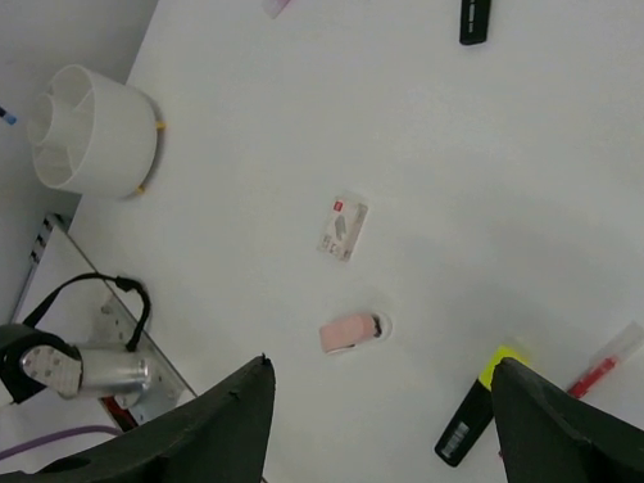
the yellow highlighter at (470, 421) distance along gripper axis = 10.1 centimetres
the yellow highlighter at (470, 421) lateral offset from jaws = 6.4 centimetres to the right
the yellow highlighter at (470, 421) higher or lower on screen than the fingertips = lower
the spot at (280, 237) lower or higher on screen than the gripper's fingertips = higher
